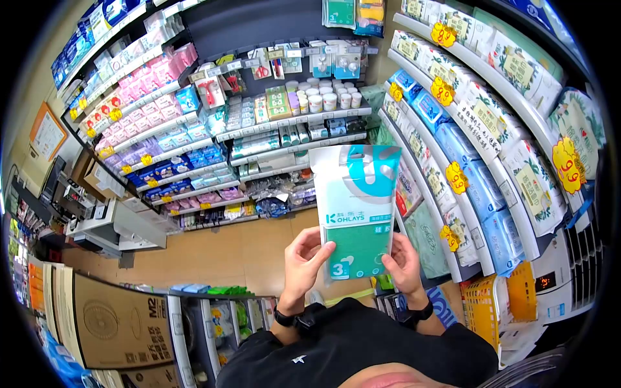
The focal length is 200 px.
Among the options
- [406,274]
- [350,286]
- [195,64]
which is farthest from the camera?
[350,286]

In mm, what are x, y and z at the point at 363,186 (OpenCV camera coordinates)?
(90, -10, 309)

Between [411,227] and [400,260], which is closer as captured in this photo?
[400,260]

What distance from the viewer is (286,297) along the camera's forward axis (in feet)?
1.135

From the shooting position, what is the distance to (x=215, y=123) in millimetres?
977

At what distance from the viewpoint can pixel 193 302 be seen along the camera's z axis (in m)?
0.536

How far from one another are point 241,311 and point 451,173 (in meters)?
1.134

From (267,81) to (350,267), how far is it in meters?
1.075

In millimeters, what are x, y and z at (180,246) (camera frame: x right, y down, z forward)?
(-1335, 558, 1754)

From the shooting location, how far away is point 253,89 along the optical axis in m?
1.049

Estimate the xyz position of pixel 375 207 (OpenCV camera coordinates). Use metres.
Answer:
(0.114, 0.024, 0.320)

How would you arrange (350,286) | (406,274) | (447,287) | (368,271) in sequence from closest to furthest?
(406,274) < (368,271) < (447,287) < (350,286)

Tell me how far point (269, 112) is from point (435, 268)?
113.0 centimetres

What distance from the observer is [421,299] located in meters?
0.338

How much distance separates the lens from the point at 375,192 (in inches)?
12.26

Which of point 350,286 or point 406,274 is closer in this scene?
point 406,274

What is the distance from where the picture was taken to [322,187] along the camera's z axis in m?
0.316

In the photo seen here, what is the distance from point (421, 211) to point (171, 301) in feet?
3.244

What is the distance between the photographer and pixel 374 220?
32.6 centimetres

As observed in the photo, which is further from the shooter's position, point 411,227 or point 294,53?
point 411,227

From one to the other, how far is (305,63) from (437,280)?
1.344 metres

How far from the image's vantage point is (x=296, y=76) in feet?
3.413

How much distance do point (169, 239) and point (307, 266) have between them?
2.102m
